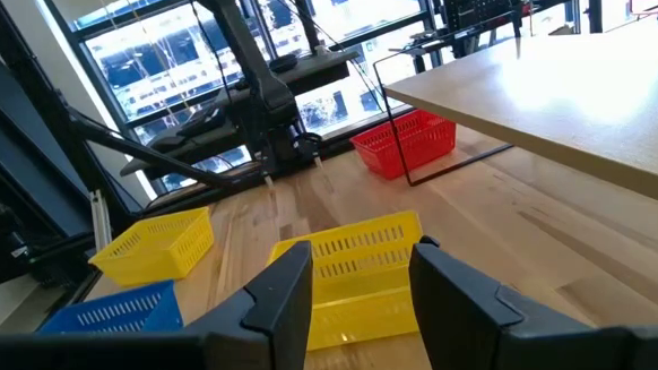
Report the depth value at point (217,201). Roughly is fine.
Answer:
Around 75cm.
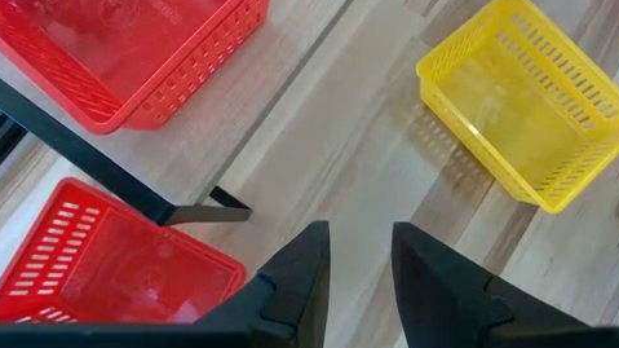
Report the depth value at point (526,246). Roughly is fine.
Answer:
Around 35cm.
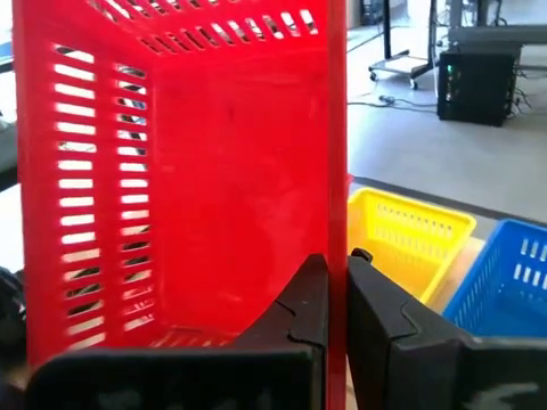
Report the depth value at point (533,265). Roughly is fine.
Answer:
Around 28cm.
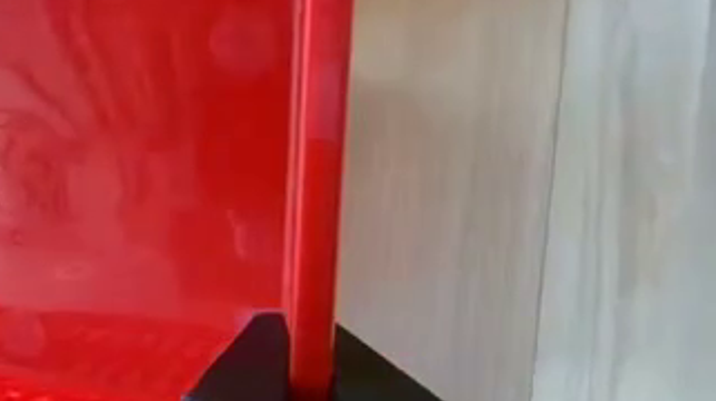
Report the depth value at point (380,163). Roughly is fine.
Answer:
Around 22cm.
